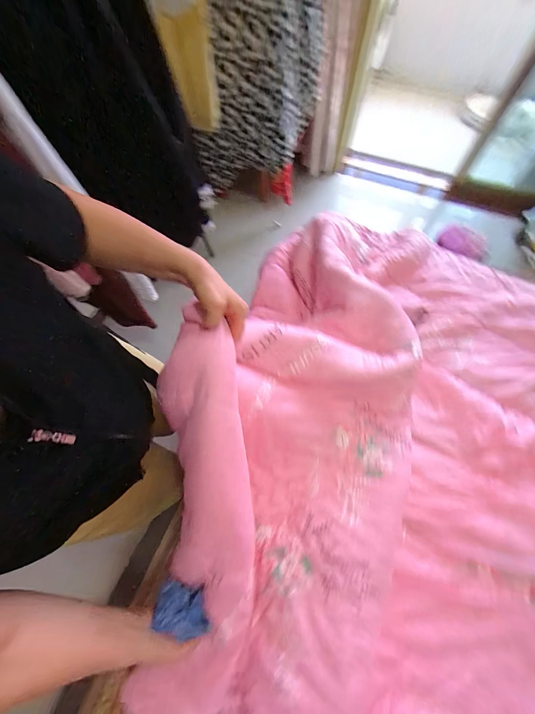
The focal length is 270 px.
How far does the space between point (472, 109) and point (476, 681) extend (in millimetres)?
2647

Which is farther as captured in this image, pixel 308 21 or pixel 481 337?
pixel 308 21

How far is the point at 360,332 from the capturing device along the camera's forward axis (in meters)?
0.710

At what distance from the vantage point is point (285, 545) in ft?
1.871

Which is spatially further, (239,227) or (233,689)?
(239,227)

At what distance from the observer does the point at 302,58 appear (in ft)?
3.605

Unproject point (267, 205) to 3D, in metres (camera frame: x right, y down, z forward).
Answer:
(-0.002, -0.997, 1.783)

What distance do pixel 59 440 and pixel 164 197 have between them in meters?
1.245

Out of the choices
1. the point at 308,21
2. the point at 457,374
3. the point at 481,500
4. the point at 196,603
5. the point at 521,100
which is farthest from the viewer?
the point at 521,100

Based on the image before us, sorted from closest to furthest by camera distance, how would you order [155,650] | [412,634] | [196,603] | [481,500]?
[155,650], [196,603], [412,634], [481,500]

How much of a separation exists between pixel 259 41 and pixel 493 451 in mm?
1591

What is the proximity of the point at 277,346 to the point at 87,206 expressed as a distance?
354 mm

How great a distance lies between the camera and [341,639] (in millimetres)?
496

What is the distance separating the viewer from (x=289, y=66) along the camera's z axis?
43.42 inches

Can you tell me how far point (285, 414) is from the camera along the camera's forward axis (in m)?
0.551

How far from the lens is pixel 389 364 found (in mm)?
612

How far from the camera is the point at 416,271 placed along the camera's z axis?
0.933 meters

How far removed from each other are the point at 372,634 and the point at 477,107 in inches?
103.65

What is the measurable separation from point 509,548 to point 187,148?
4.842 feet

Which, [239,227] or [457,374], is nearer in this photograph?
[457,374]

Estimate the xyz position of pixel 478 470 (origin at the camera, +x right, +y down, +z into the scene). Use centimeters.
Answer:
(53.6, 28.7, 68.7)

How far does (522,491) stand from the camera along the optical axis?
65.7 cm

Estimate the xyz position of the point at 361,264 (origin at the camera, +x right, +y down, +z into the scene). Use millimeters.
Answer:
(347, -341, 1005)
